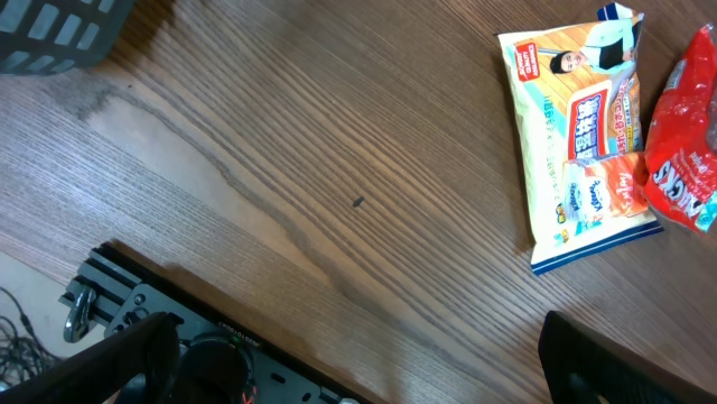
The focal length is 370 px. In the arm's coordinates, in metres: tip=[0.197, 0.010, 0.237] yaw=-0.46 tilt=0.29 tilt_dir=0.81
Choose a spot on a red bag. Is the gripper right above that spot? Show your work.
Red bag: pixel (680, 150)
Where the gripper would land: (335, 191)
Gap right in the picture ≈ 0.286 m
Gap up in the picture ≈ 0.041 m
Picture right, in the arm's axes = (cos(yaw), sin(yaw)) = (cos(-0.46), sin(-0.46)) = (0.896, -0.444)
Picture up, in the arm's axes = (-sin(yaw), cos(yaw)) = (0.444, 0.896)
Move = gap right · picture right + gap up · picture up = 0.286 · (0.896, -0.444) + 0.041 · (0.444, 0.896) = (0.274, -0.090) m
New position = tip + move = (0.197, 0.010) + (0.274, -0.090) = (0.471, -0.080) m
Distance to move = √(0.274² + (-0.090)²) = 0.288 m
Lined up (within 0.02 m)? 0.288 ≥ 0.02, so no
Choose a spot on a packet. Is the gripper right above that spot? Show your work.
Packet: pixel (574, 80)
Where the gripper would land: (335, 191)
Gap right in the picture ≈ 0.193 m
Gap up in the picture ≈ 0.098 m
Picture right, in the arm's axes = (cos(yaw), sin(yaw)) = (cos(-0.46), sin(-0.46)) = (0.896, -0.444)
Picture up, in the arm's axes = (-sin(yaw), cos(yaw)) = (0.444, 0.896)
Move = gap right · picture right + gap up · picture up = 0.193 · (0.896, -0.444) + 0.098 · (0.444, 0.896) = (0.216, 0.002) m
New position = tip + move = (0.197, 0.010) + (0.216, 0.002) = (0.413, 0.012) m
Distance to move = √(0.216² + 0.002²) = 0.216 m
Lined up (within 0.02 m)? 0.216 ≥ 0.02, so no
